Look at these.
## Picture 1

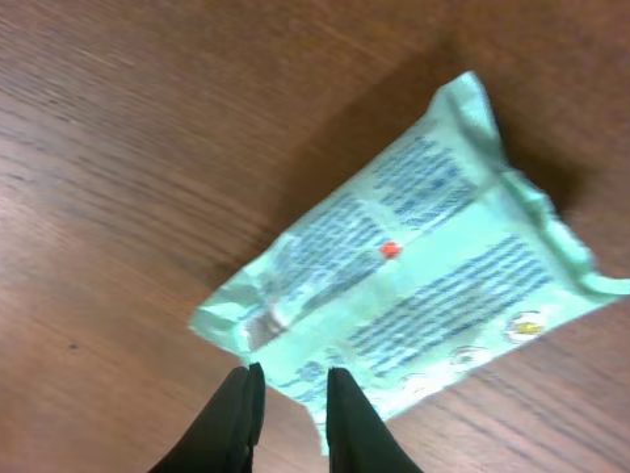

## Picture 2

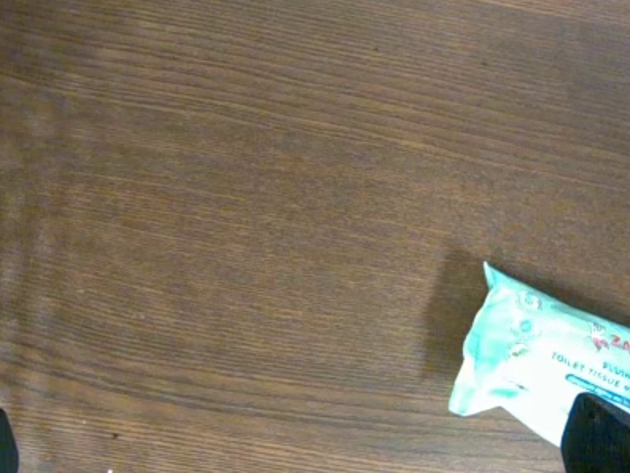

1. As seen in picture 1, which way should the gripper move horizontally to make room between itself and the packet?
left
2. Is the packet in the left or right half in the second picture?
right
